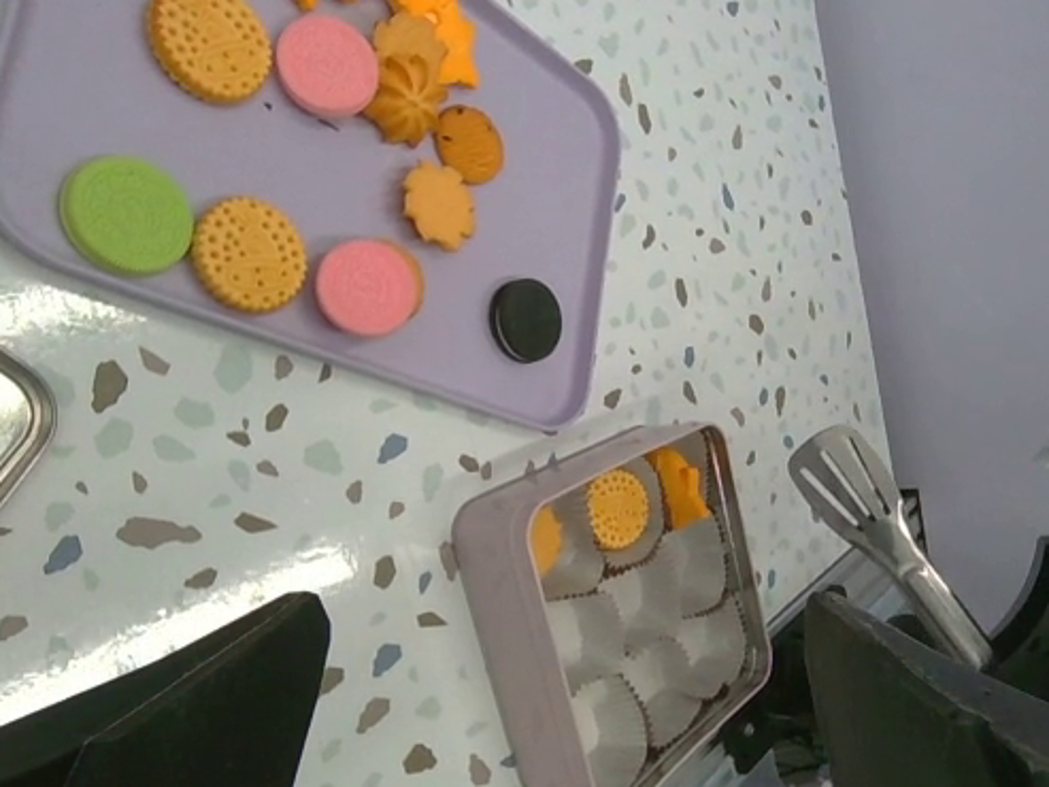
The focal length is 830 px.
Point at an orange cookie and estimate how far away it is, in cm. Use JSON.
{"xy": [469, 143], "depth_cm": 43.6}
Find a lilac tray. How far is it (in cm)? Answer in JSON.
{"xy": [75, 92], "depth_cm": 30.8}
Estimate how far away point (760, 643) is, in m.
0.56
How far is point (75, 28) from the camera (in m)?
0.31
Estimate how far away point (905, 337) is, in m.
0.83
